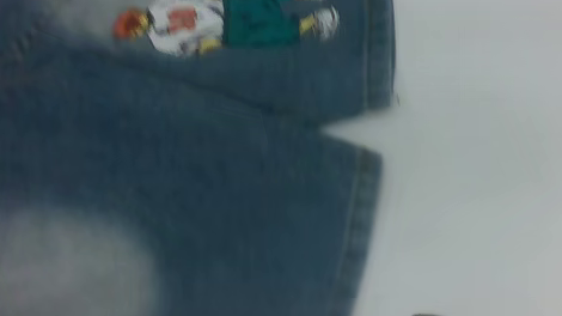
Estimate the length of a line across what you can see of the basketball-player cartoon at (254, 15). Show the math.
Physical size ≈ 16.7 cm
Endpoints: (115, 24), (336, 11)
Apparent size = √((336 − 115)² + (24 − 11)²) = 221 px
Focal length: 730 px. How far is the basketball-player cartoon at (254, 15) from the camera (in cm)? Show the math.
Depth = focal length × physical size / apparent size = 730 × 16.7 / 221 = 55.2 cm
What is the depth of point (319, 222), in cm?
47.0
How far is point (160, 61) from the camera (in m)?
0.532
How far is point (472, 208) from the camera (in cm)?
47.0
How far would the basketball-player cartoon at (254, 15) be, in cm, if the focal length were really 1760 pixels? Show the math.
Depth = focal length × physical size / apparent size = 1760 × 16.7 / 221 = 133.0 cm
